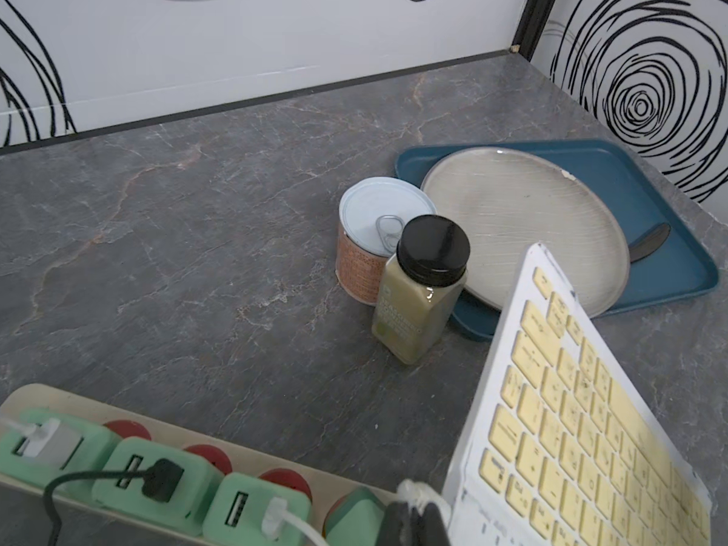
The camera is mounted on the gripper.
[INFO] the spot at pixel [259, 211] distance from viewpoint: 38 centimetres
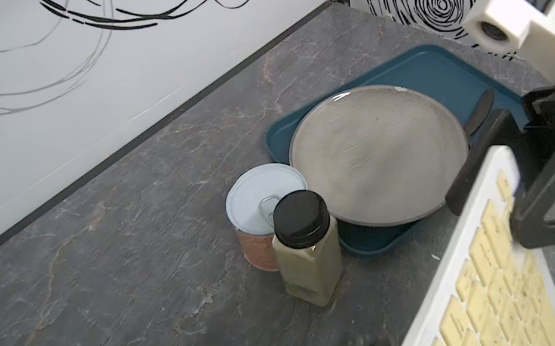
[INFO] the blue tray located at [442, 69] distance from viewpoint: 54 centimetres
